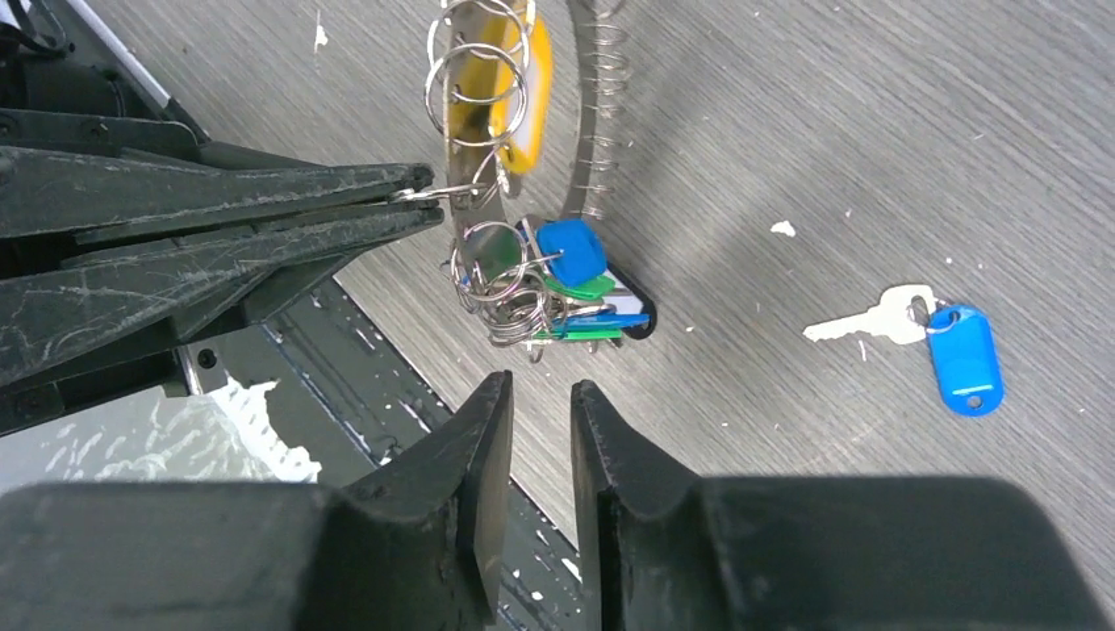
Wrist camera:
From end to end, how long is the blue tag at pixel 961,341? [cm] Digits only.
4.9

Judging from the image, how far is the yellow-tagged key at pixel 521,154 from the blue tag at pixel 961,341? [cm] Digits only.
20.9

